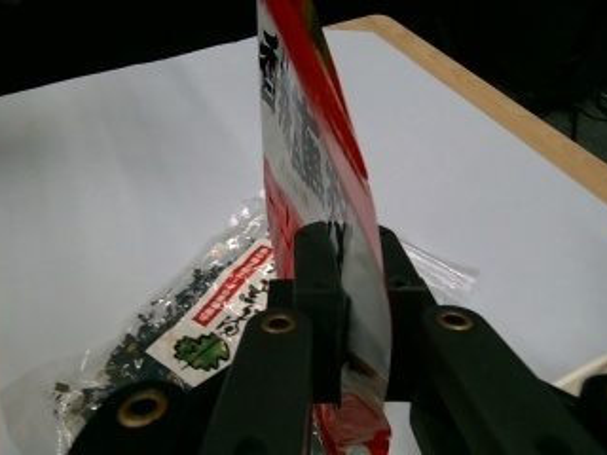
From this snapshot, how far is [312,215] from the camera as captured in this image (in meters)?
0.108

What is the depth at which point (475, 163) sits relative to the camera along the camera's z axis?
408 millimetres

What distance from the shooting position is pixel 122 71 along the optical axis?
530 mm

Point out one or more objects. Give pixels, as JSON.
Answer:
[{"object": "red sauce packet", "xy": [321, 179]}, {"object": "clear seaweed packet", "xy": [188, 332]}]

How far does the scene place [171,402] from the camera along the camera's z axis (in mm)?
57

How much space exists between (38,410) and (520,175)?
1.398 ft

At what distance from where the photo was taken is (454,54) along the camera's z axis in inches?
60.33

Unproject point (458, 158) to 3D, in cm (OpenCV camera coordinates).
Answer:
(15.6, -7.0, 41.4)

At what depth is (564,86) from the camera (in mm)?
1479

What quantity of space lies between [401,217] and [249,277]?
14.9 cm

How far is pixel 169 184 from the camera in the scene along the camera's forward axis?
0.394m

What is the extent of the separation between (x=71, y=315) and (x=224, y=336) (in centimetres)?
12.9

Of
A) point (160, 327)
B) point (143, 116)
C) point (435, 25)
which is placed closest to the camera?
point (160, 327)

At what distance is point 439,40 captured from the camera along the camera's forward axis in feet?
4.877

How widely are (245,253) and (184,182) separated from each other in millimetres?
121

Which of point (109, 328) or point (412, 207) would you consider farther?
point (412, 207)

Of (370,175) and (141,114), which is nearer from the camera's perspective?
(370,175)

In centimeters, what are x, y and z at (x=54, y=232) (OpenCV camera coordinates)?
(-21.8, 0.4, 35.9)
